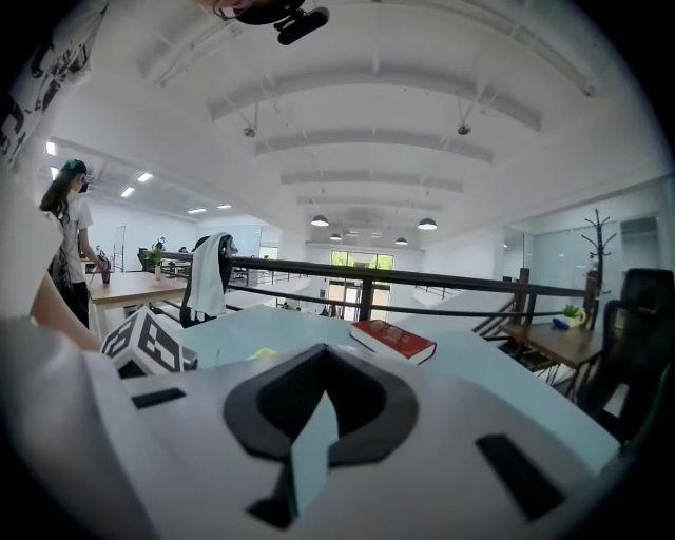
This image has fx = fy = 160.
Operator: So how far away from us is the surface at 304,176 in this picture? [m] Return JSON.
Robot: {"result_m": 4.40}
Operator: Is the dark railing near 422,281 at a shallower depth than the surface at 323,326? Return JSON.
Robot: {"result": false}
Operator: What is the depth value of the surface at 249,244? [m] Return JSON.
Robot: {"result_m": 4.84}
